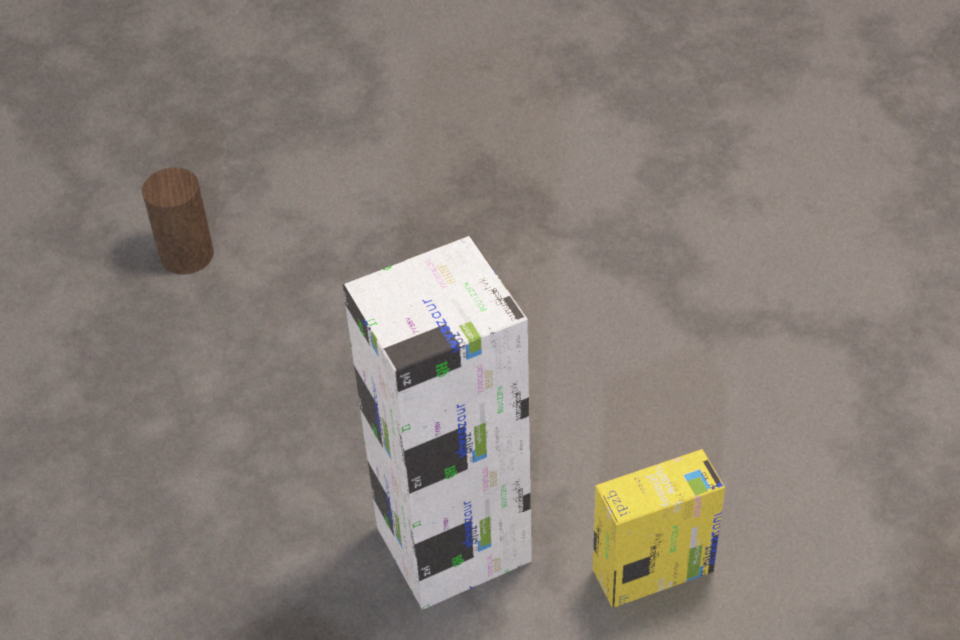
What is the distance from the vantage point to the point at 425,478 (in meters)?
0.89

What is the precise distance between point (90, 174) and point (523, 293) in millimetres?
346

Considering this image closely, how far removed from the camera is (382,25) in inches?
52.65

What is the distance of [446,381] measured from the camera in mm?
835

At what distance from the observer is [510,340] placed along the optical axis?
2.743 feet

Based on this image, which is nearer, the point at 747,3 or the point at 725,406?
the point at 725,406

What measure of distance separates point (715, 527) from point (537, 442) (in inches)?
5.92

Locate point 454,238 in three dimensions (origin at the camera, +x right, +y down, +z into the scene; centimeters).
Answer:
(-1.8, -5.8, 117.8)

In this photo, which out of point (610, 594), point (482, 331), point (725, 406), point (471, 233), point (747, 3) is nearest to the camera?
point (482, 331)

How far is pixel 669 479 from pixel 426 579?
153mm

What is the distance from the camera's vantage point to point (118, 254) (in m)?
1.18

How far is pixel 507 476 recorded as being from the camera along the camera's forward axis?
36.28 inches

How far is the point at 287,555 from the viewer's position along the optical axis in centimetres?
100.8

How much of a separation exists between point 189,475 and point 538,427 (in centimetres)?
22.4

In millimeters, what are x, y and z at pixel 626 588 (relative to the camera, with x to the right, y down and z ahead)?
(85, 157, 965)

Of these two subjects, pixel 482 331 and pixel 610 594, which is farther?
pixel 610 594

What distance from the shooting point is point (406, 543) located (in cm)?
94.8
